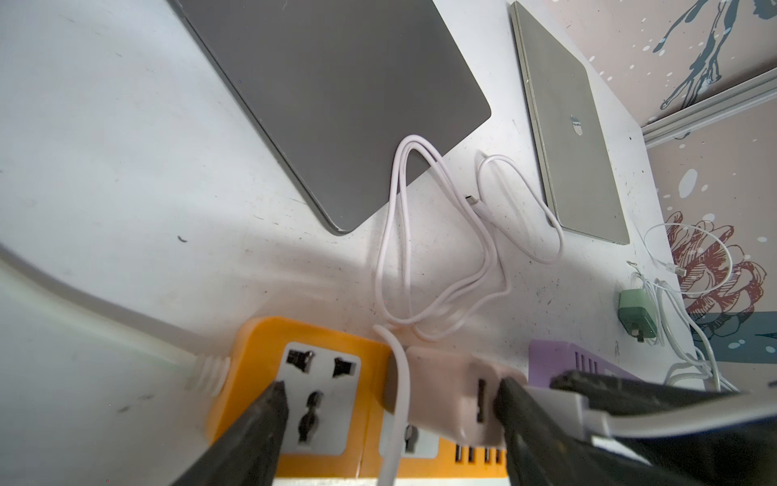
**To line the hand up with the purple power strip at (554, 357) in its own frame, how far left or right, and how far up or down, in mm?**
You'd move 133 mm to the right and 88 mm down.

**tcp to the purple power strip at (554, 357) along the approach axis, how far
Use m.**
0.09 m in the pointing direction.

